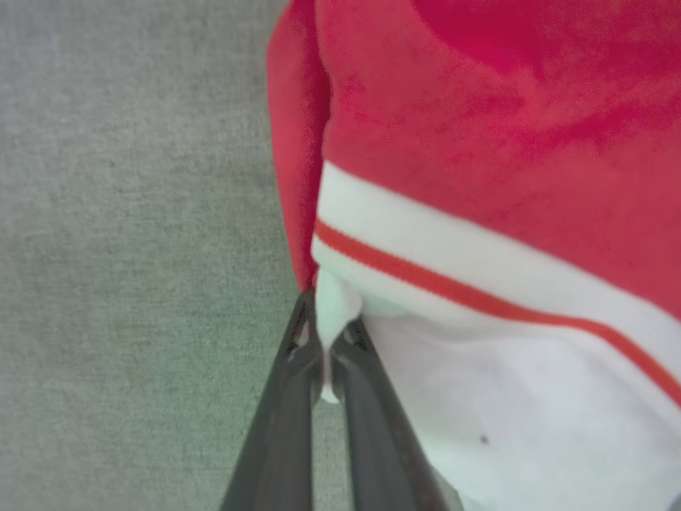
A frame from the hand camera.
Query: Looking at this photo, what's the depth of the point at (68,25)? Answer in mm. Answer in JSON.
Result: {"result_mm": 91}
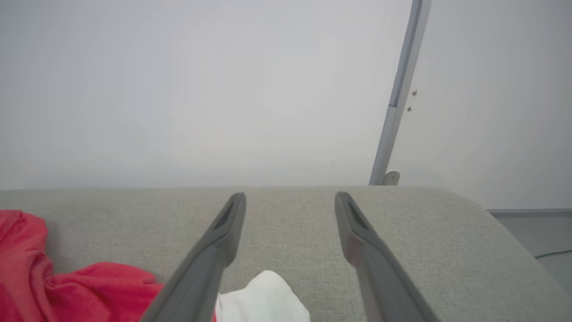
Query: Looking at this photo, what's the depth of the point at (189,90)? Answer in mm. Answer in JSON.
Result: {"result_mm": 461}
